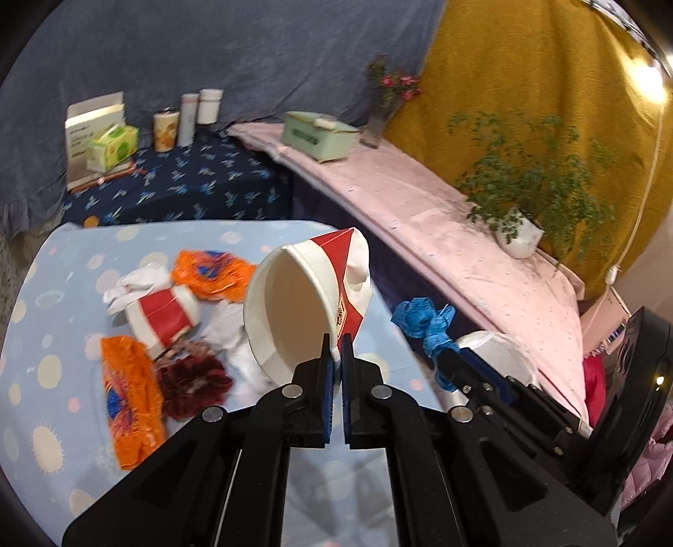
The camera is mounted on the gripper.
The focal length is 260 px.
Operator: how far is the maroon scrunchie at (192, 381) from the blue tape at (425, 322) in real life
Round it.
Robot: ~9 in
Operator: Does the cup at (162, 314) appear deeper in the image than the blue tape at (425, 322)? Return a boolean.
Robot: True
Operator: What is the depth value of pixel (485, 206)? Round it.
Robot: ~26 in
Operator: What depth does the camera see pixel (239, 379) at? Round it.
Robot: ~10 in
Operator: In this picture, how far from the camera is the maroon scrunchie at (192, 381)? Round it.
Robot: ~9 in
